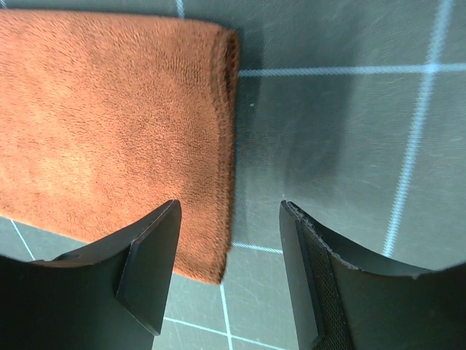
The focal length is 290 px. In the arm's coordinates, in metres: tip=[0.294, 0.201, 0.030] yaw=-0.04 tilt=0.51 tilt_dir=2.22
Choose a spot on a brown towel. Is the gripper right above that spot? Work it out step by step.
Brown towel: at (117, 102)
Spot straight below the gripper: (241, 189)
Offset right in the picture ~ -0.067 m
Offset up in the picture ~ 0.048 m
Picture right, in the arm's axes = (cos(yaw), sin(yaw)) = (cos(-0.04), sin(-0.04)) = (0.999, -0.040)
Picture up, in the arm's axes = (-sin(yaw), cos(yaw)) = (0.040, 0.999)
Move = offset right * picture right + offset up * picture up = -0.067 * (0.999, -0.040) + 0.048 * (0.040, 0.999) = (-0.065, 0.051) m
Target = tip + move = (0.294, 0.201) + (-0.065, 0.051) = (0.229, 0.252) m
Length of the move = sqrt((-0.065)**2 + 0.051**2) = 0.083 m
Lined up (within 0.02 m)? 0.083 >= 0.02, so no
